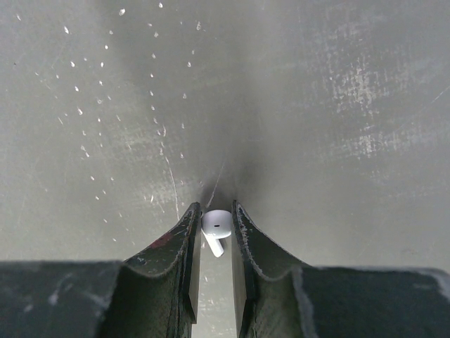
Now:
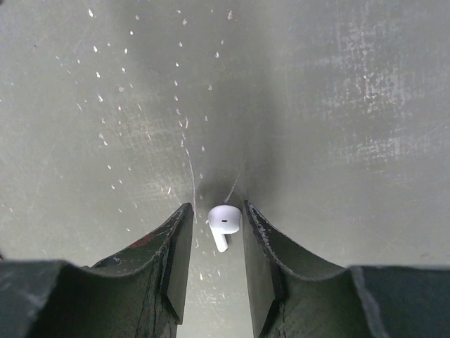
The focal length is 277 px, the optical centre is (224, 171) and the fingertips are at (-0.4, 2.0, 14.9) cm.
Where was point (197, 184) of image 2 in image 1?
[178, 191]
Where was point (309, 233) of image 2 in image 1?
[292, 233]
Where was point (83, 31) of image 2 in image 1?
[60, 47]
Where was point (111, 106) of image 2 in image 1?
[91, 118]
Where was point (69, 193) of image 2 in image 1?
[54, 206]
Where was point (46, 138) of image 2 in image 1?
[30, 152]
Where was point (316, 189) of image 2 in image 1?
[294, 190]
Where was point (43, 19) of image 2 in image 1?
[21, 37]
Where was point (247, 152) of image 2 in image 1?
[224, 157]
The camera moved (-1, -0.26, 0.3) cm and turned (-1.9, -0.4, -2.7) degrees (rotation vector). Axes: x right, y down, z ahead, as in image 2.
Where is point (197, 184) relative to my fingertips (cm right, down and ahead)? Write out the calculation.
Match in image 1: (178, 191)
Lens distortion: small
With the camera's turn undone = (178, 191) rotated by (1.9, 0.4, 2.7) degrees = (179, 180)
Shift in x = 179 - 197 = -18 px
Pixels from centre = 179 - 224 = -45 px
Depth = (focal length · move right - pixels from centre · move ahead) / shift = (277 · (-1) - (-45) · 0.3) / (-18) = (-277 - (-13.5)) / (-18) = -263.5 / (-18) = 14.6 cm
Right of the camera = (x - centre x) · depth / focal length = (197 - 224) · 14.6 / 277 = -1.4 cm
Down from the camera = (y - centre y) · depth / focal length = (184 - 171) · 14.6 / 277 = 0.7 cm
Offset = (right, down, depth) - fingertips = (-1.4, 0.7, 14.6) - (-0.4, 2.0, 14.9) = (-1.0, -1.3, -0.3) cm
If I closed now, would that point be between the fingertips? maybe
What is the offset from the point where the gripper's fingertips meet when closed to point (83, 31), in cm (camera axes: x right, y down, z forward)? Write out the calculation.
Match in image 1: (60, 47)
Lens distortion: small
With the camera's turn undone = (60, 47) rotated by (1.9, 0.4, 2.7) degrees = (66, 29)
Shift in x = 66 - 83 = -17 px
Pixels from centre = 66 - 224 = -158 px
Depth = (focal length · move right - pixels from centre · move ahead) / shift = (277 · (-1) - (-158) · 0.3) / (-17) = (-277 - (-47.4)) / (-17) = -229.6 / (-17) = 13.5 cm
Right of the camera = (x - centre x) · depth / focal length = (83 - 224) · 13.5 / 277 = -6.9 cm
Down from the camera = (y - centre y) · depth / focal length = (31 - 171) · 13.5 / 277 = -6.8 cm
Offset = (right, down, depth) - fingertips = (-6.9, -6.8, 13.5) - (-0.4, 2.0, 14.9) = (-6.5, -8.8, -1.4) cm
If I closed now, would that point be between the fingertips? no
